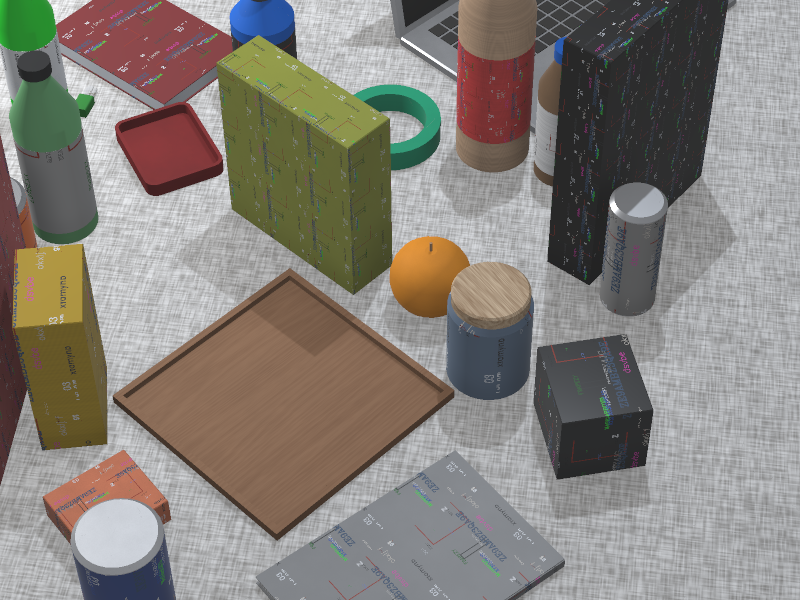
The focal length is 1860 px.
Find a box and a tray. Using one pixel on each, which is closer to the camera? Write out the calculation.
Box: at (307, 163), depth: about 171.9 cm
Tray: at (169, 148), depth: about 193.5 cm
Depths: 171.9 < 193.5
Closer: box
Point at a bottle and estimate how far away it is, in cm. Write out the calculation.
Position in the image: (52, 154)
Edge pixels: (17, 153), (84, 140)
Size in pixels = sqrt((84 - 17)^2 + (153 - 140)^2) = 68 px
Actual size: about 6.4 cm
Distance from the camera = focal length * actual size / size in pixels = 1860 * 6.4 / 68 = 175.1 cm
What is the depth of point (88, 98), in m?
1.975
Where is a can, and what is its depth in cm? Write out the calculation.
Position in the image: (633, 248)
Edge pixels: (605, 246), (661, 252)
Size in pixels = sqrt((661 - 605)^2 + (252 - 246)^2) = 56 px
Actual size: about 5.1 cm
Distance from the camera = focal length * actual size / size in pixels = 1860 * 5.1 / 56 = 169.4 cm
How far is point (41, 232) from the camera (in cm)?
184.4
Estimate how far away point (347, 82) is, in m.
2.007
